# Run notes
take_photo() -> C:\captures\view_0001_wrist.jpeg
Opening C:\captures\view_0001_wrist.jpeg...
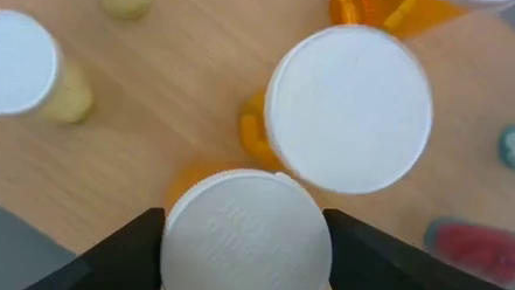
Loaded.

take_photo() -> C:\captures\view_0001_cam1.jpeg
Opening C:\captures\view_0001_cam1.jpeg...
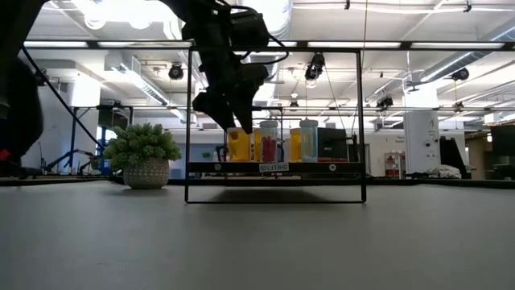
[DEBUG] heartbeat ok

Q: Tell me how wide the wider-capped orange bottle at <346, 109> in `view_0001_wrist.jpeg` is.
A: About 1.5 inches.
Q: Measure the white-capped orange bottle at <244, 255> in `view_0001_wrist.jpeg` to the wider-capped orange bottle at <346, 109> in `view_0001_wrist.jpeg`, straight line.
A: About 1.6 inches.
